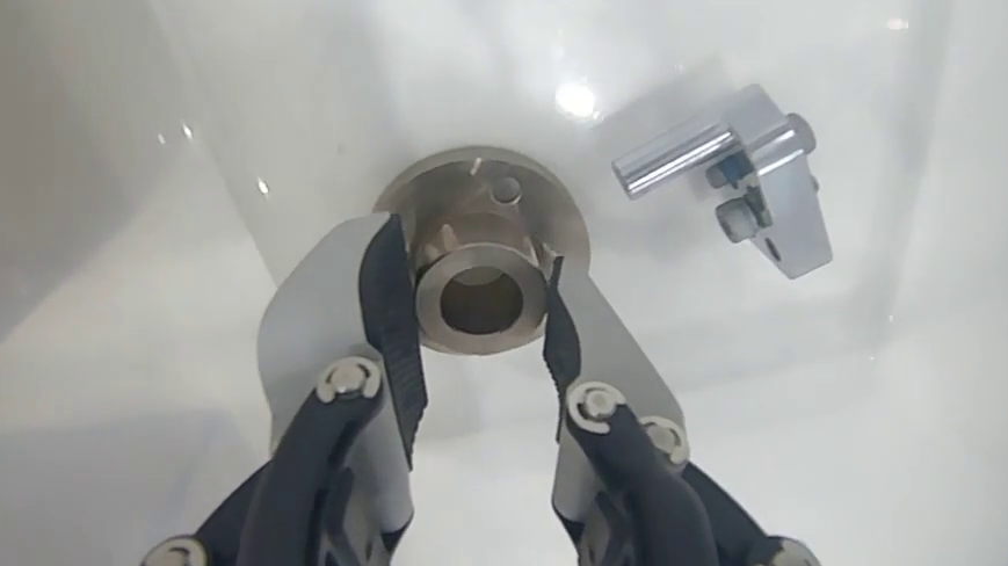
### Give me the width of the round metal flange hub, please. Roughly is fine. Reply in plain English.
Roughly 44mm.

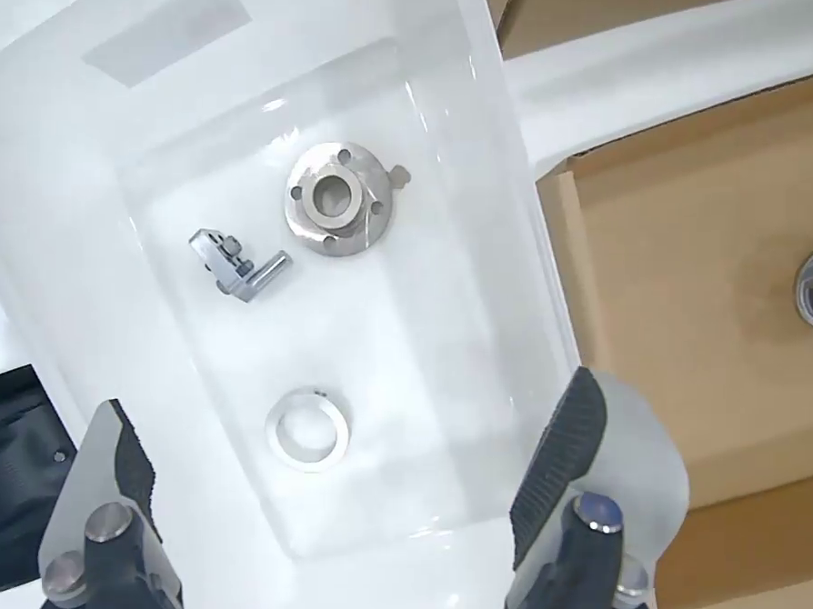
### Give me the width of the round flange at pixel (337, 204), please. Roughly is fine. Reply in plain English.
Roughly 59mm.

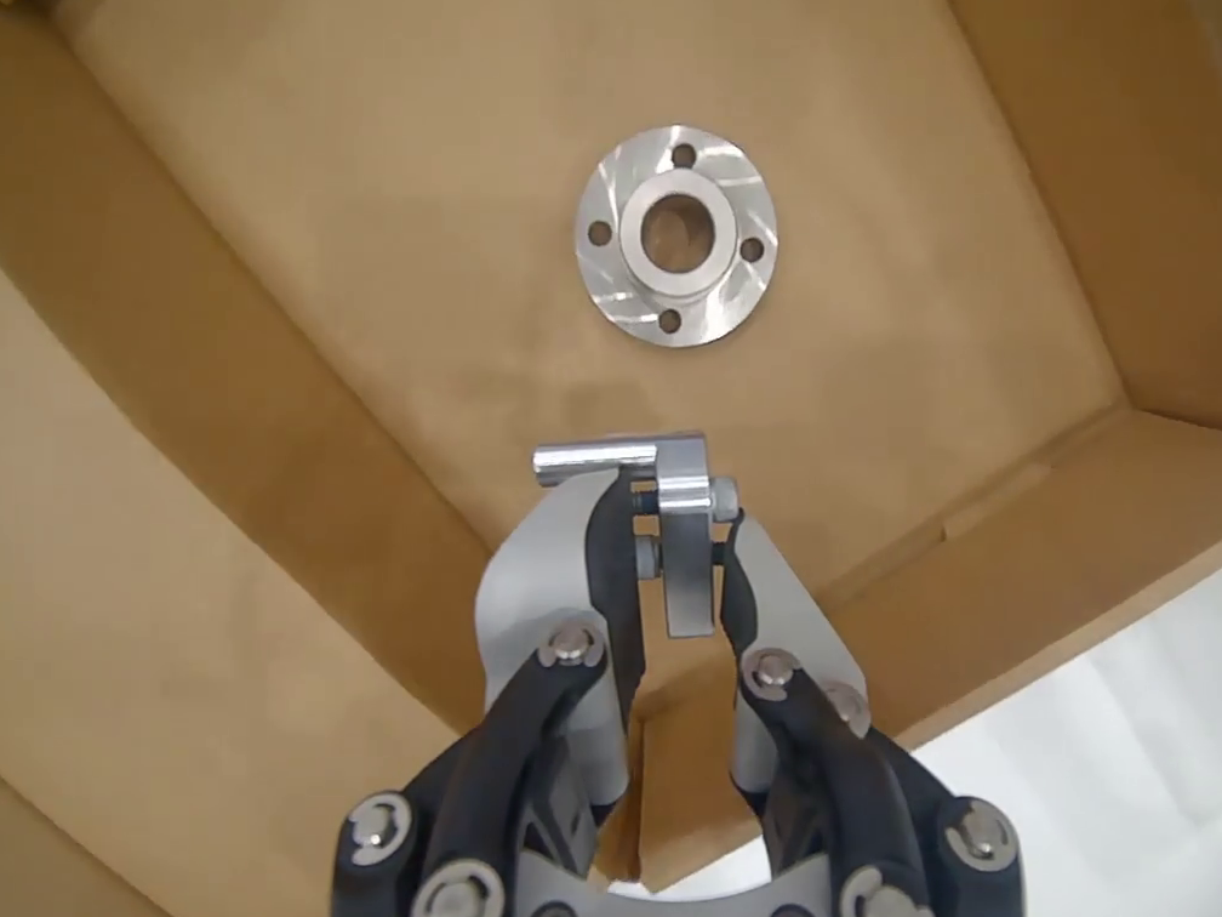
### Give me the width of the round silver flange at pixel (673, 228), please. Roughly is fine. Reply in plain English.
Roughly 56mm.

